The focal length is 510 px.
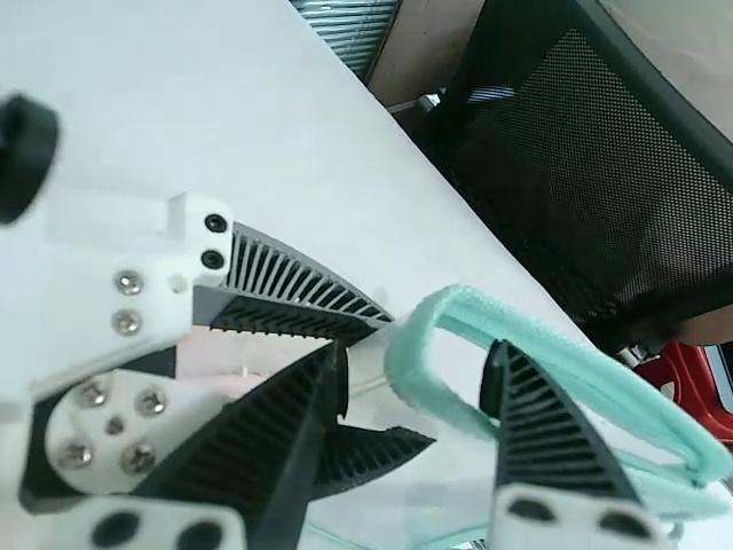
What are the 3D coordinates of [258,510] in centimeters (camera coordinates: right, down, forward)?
(-1.9, 3.8, 8.3)

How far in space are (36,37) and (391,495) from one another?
0.374 meters

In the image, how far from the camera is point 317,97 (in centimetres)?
43.8

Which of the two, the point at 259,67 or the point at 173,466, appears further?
the point at 259,67

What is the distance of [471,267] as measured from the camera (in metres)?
0.436

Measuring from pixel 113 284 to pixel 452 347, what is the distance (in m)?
0.303

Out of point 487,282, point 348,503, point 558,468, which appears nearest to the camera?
point 558,468

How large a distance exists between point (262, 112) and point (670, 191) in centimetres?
43.2

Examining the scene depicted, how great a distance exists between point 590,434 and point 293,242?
0.292m

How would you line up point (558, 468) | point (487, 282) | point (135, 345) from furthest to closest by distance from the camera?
point (487, 282) → point (135, 345) → point (558, 468)

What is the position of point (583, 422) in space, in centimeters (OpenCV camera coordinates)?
(3.7, 2.7, 9.4)

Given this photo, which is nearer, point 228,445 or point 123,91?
point 228,445

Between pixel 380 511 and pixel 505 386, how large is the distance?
0.245 metres

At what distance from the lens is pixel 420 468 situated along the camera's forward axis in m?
0.342

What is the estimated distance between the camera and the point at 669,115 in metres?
0.511

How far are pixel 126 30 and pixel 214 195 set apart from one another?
5.68 inches

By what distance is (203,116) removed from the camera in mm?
372

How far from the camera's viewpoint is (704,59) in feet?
1.720

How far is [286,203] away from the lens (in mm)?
374

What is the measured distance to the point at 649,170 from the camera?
0.558m

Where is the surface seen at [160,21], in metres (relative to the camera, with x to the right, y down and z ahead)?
(-0.165, -0.192, 0.392)

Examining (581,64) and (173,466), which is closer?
(173,466)

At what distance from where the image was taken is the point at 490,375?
11.3 cm
